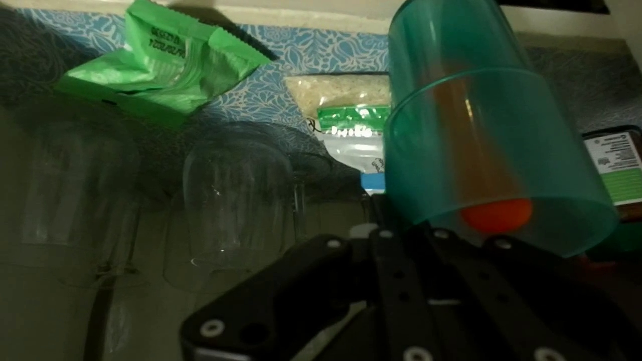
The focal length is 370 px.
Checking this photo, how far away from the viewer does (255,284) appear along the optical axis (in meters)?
0.10

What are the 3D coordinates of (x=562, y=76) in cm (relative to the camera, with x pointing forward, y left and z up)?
(28.2, -18.3, 8.0)

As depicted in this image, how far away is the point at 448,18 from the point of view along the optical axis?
0.566 feet

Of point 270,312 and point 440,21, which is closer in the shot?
point 270,312

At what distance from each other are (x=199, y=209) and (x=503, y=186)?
22.0 cm

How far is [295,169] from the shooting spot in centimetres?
39.2

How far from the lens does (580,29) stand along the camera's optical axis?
9.64 inches

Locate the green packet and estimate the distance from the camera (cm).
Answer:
[160, 65], 19.3 cm

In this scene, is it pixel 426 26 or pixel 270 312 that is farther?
pixel 426 26

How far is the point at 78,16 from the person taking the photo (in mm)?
199

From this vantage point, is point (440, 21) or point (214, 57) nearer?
point (440, 21)

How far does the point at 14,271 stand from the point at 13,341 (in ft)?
0.18

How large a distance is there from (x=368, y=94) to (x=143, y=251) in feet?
0.99

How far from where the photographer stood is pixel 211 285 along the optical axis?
386 mm

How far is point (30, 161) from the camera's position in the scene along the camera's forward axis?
227 millimetres

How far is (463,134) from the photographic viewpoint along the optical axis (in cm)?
13.7

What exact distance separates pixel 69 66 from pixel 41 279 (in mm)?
188

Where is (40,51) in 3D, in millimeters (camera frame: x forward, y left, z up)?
(219, 168, 77)
